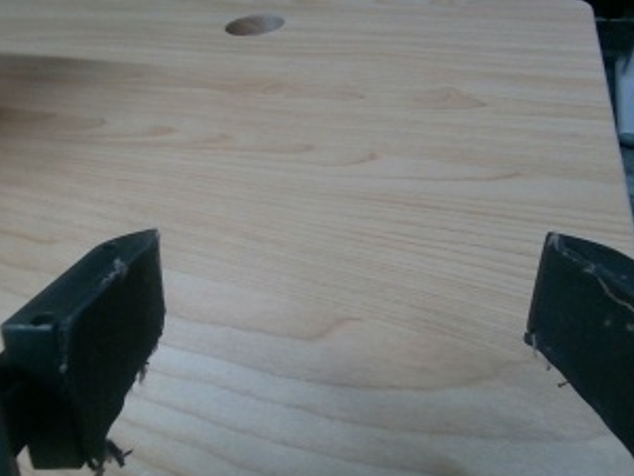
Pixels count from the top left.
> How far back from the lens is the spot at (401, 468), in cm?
12.3 centimetres
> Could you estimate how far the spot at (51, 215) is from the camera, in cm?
20.8 centimetres
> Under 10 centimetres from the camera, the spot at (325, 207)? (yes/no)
no
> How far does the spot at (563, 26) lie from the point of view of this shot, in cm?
31.8 centimetres
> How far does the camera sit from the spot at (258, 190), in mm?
212 millimetres
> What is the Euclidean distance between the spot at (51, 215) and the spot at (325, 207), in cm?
12.8 centimetres
